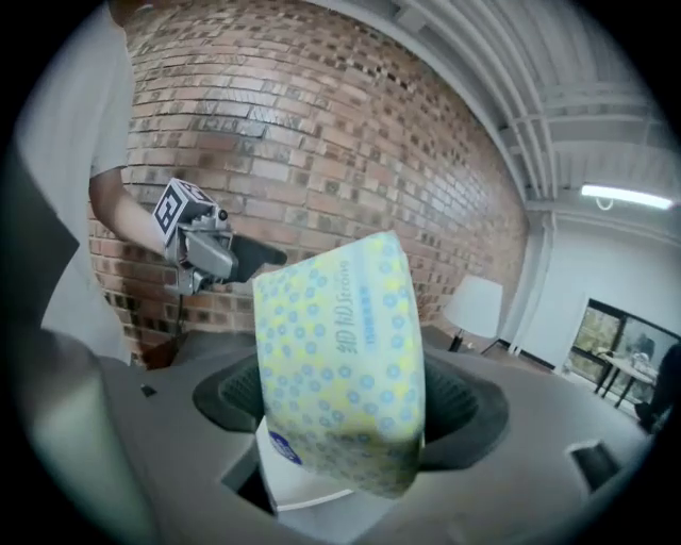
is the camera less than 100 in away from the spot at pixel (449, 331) yes
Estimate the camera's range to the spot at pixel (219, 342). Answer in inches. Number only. 16.3
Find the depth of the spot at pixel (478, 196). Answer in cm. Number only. 88.2
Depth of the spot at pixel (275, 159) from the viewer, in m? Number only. 0.413
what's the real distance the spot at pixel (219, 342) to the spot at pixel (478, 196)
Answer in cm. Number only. 162.7
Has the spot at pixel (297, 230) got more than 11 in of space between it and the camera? yes
